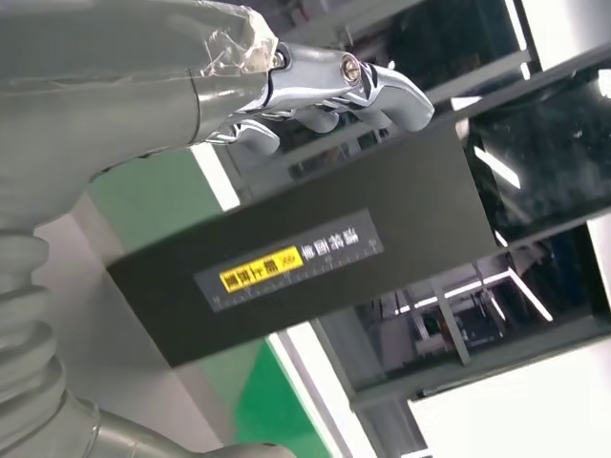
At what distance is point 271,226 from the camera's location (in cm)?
42.5

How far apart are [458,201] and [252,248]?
8.36 inches

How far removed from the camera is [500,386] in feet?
9.012

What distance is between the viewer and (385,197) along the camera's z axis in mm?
398

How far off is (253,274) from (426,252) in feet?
0.597

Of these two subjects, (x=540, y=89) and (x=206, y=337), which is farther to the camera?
(x=206, y=337)

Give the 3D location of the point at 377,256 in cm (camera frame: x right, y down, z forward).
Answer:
(7.4, 2.8, 41.9)

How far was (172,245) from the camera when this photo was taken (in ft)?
1.481

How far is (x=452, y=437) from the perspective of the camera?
2.896 meters

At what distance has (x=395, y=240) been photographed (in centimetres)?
41.1

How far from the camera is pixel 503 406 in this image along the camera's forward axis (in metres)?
2.774

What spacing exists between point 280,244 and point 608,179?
0.318 m

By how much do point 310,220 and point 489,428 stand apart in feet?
10.114

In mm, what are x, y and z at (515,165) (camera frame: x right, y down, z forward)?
(194, -59, 372)

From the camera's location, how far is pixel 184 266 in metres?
0.456

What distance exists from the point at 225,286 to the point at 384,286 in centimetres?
17.2

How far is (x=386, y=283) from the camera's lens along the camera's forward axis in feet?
1.410

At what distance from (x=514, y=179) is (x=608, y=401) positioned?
124.11 inches

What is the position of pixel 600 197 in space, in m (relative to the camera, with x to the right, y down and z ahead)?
(0.275, -0.029, 0.371)
